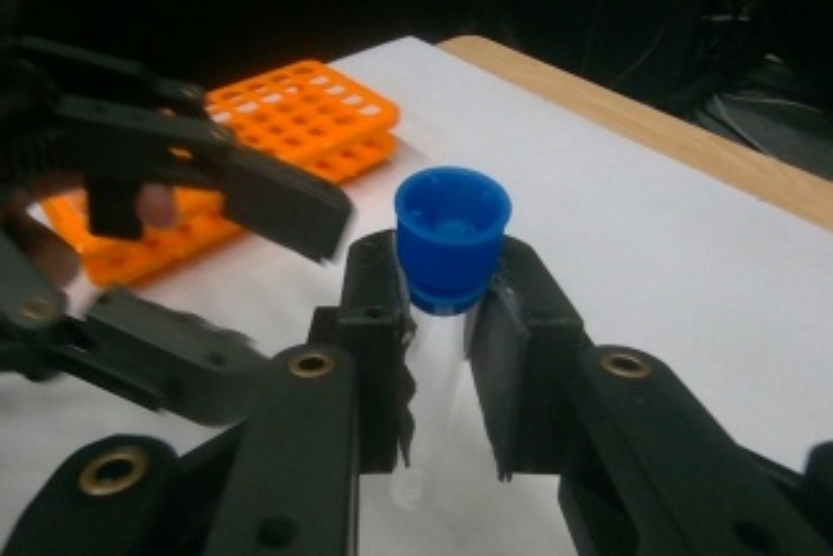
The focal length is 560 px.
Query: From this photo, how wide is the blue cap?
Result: about 1.3 centimetres
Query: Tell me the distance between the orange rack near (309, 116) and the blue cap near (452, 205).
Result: about 35.5 centimetres
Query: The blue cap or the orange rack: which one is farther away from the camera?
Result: the orange rack
